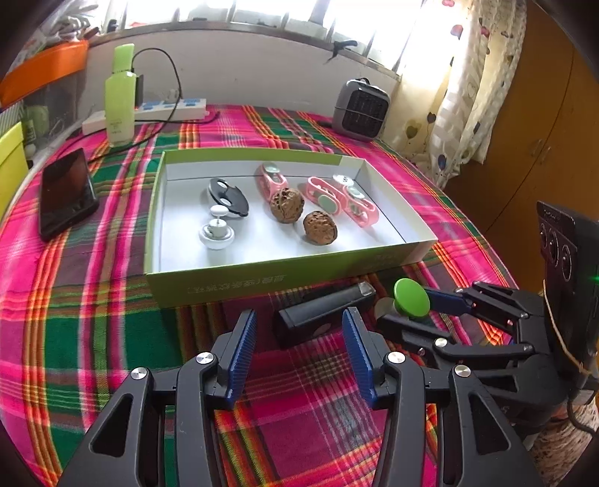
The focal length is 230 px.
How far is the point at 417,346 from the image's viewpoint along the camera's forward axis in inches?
4.62

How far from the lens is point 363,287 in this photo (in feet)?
0.488

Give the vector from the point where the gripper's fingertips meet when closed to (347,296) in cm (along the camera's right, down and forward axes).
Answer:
(3.0, -0.9, 0.9)

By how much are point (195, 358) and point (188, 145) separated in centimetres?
28.4

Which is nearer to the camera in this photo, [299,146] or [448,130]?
[299,146]

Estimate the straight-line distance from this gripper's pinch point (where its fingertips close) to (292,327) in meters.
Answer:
0.015

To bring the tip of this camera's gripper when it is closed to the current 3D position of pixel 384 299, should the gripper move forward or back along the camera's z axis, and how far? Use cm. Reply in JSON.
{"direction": "forward", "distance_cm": 2.8}

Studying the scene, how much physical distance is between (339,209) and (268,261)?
0.120m

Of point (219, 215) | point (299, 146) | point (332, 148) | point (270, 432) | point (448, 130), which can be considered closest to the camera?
point (270, 432)

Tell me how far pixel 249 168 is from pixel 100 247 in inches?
6.59

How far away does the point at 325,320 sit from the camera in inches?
5.07

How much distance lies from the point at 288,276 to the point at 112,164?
264 mm

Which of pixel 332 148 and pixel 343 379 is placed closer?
pixel 343 379

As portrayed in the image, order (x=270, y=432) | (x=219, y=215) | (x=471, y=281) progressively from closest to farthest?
(x=270, y=432) → (x=219, y=215) → (x=471, y=281)

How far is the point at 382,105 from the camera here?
39.8 centimetres

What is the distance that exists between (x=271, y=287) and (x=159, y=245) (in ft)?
0.294

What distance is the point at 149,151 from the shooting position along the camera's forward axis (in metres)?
0.232

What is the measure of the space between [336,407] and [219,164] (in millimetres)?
232

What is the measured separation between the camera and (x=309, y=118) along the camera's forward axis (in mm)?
487

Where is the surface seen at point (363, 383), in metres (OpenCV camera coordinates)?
(0.025, 0.049, 0.076)

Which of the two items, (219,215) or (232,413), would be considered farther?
(219,215)

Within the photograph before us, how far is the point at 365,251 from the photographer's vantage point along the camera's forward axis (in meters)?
0.156

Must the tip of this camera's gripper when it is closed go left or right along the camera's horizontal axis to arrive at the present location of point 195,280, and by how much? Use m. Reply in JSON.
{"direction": "left", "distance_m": 0.055}

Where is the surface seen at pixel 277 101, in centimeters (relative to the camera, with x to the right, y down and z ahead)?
(-5.9, -42.7, 53.9)

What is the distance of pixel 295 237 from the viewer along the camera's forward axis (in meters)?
0.195

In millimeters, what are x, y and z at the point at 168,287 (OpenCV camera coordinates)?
(-72, 18, 111)

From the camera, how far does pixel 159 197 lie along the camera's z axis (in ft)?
0.519
